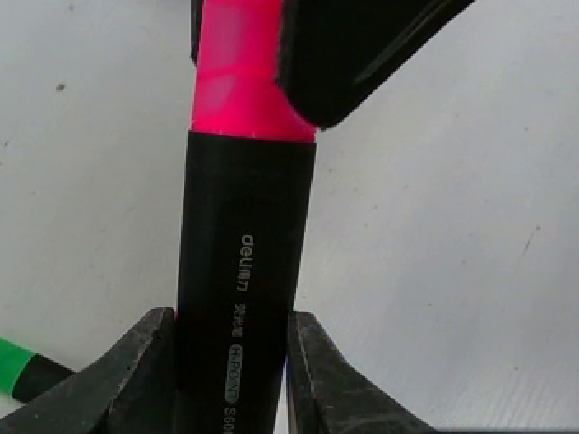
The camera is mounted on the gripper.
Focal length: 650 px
Comparing the pink-capped highlighter at pixel [236, 265] and pixel [574, 176], the smaller distance from the camera belongs to the pink-capped highlighter at pixel [236, 265].
Between the pink-capped highlighter at pixel [236, 265] and pixel [392, 130], the distance is 316 mm.
Pixel [163, 117] is at a depth of 437 mm.
Pixel [163, 117] and pixel [487, 51] sit about 229 mm from each other.
From where the picture was taken, pixel [237, 114] is about 129 mm away.
